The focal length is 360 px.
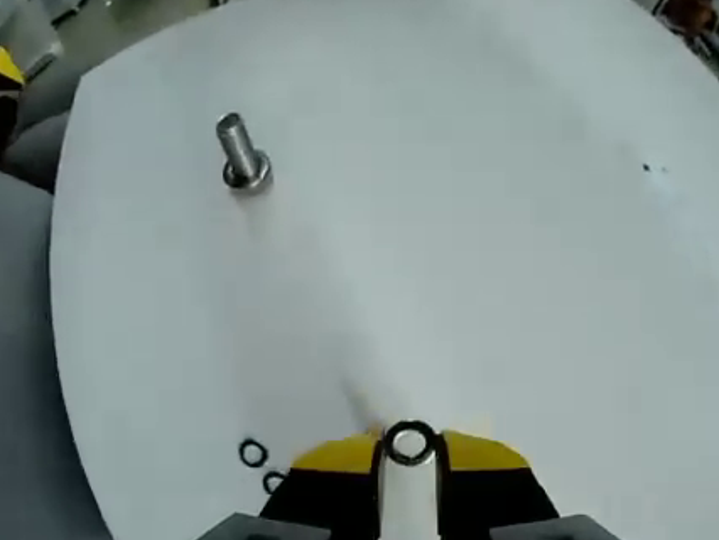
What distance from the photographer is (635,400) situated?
0.640 feet

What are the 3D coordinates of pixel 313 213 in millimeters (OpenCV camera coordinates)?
(-34, -41, 254)

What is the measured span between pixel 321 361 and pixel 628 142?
0.380m

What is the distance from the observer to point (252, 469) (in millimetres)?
190

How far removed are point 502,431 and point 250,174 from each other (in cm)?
24.5

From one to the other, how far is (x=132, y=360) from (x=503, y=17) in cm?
57.5

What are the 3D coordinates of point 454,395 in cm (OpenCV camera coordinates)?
(5.8, 7.8, 20.6)

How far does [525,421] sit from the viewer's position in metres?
0.197

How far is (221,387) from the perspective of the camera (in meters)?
0.209

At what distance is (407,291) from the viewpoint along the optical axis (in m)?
0.231

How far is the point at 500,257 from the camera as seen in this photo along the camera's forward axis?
240mm

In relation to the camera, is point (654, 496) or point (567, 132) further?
point (567, 132)

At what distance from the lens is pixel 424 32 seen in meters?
0.348

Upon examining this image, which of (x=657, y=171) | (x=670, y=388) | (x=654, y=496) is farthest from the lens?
(x=657, y=171)

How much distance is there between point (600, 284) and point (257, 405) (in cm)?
26.1

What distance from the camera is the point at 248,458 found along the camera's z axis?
0.632 ft

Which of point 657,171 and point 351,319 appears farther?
point 657,171
